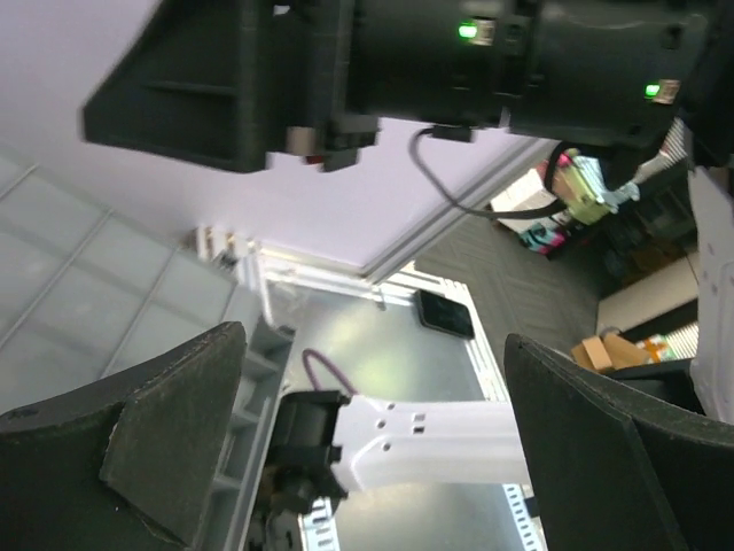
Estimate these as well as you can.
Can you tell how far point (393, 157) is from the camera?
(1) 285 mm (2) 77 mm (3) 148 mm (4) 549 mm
(4) 549 mm
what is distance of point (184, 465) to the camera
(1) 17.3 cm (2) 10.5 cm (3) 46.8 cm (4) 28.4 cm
(2) 10.5 cm
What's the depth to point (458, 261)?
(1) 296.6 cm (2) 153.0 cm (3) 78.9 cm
(1) 296.6 cm
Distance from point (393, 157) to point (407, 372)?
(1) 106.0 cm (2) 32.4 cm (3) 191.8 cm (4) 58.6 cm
(2) 32.4 cm
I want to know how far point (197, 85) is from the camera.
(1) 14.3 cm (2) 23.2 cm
(1) 14.3 cm
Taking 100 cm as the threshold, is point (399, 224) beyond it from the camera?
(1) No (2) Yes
(1) No
